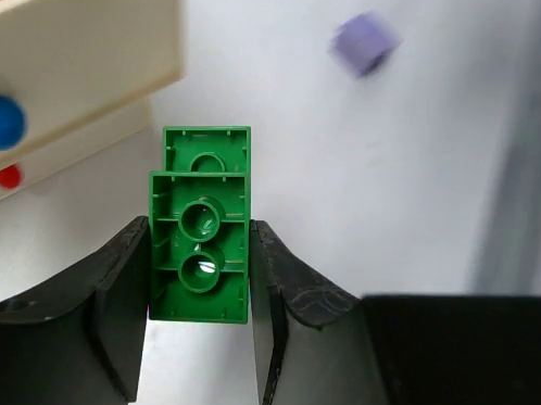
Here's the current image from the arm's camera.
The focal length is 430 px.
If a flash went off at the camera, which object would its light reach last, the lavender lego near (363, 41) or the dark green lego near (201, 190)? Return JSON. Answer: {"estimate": "the lavender lego"}
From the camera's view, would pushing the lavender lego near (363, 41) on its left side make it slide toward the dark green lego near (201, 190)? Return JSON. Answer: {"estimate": "no"}
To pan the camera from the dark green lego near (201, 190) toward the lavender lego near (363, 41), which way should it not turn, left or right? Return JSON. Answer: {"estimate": "left"}
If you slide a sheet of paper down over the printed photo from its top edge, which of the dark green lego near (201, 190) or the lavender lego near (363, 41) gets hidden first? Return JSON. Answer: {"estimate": "the lavender lego"}
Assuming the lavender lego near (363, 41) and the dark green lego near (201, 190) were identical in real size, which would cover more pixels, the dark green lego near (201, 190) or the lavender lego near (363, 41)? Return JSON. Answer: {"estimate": "the dark green lego"}
